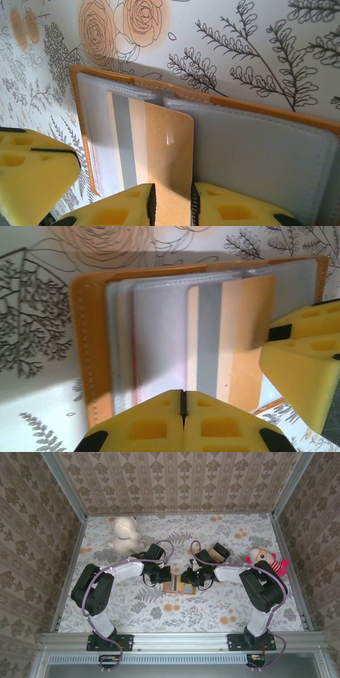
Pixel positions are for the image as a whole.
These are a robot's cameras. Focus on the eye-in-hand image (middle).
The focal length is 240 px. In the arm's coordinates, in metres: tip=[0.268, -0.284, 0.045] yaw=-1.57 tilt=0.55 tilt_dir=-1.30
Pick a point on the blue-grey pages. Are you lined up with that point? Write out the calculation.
Blue-grey pages: at (161, 332)
Going straight down, the gripper lands at: (161, 379)
Offset right in the image ≈ 0.001 m
Offset up in the image ≈ 0.023 m
Image right, in the arm's axes = (cos(yaw), sin(yaw)) = (cos(-1.57), sin(-1.57)) = (0.001, -1.000)
Image up, in the arm's axes = (-sin(yaw), cos(yaw)) = (1.000, 0.001)
Move = offset right × image right + offset up × image up = 0.001 × (0.001, -1.000) + 0.023 × (1.000, 0.001) = (0.023, -0.001) m
Target = tip + move = (0.268, -0.284) + (0.023, -0.001) = (0.291, -0.285) m
Length of the move = √(0.023² + (-0.001)²) = 0.023 m
Lined up (within 0.02 m)? 0.023 ≥ 0.02, so no
